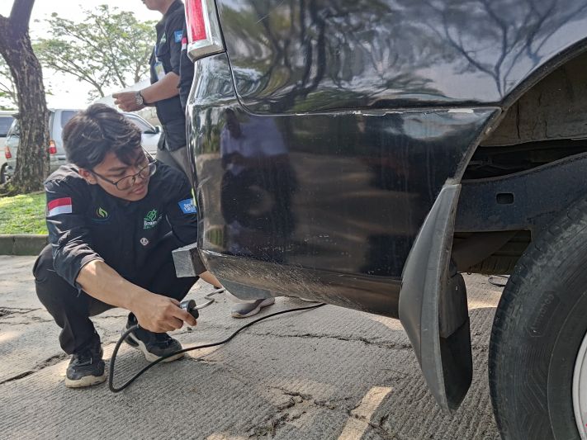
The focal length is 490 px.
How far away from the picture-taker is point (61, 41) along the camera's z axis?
22.2 meters

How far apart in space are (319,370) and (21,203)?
6.86 meters

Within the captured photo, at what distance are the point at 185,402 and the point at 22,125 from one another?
7.99m

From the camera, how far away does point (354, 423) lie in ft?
4.59

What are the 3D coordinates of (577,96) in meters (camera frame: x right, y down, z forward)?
(0.58, -0.25, 1.00)

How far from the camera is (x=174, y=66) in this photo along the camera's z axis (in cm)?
217

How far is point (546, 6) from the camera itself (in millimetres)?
806

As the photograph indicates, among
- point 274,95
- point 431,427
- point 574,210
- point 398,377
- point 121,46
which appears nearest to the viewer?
point 574,210

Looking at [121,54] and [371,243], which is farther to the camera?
[121,54]

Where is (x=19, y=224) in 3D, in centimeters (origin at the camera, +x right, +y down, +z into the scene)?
(-306, 6, 556)

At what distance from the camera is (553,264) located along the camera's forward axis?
86 centimetres

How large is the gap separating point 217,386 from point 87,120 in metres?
1.09

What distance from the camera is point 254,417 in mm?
1492

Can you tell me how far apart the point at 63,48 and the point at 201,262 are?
81.0 ft

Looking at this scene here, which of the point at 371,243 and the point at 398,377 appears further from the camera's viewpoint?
the point at 398,377

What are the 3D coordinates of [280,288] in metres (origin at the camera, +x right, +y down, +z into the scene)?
(-0.03, 0.16, 1.19)

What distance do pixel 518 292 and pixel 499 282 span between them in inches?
66.2

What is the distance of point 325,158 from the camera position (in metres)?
1.00

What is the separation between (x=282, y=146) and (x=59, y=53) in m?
25.3

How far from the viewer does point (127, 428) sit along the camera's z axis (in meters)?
1.51

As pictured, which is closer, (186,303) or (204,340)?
(186,303)

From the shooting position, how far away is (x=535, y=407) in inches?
34.9

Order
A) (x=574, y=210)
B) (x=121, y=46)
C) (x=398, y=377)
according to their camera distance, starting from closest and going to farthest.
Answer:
(x=574, y=210), (x=398, y=377), (x=121, y=46)
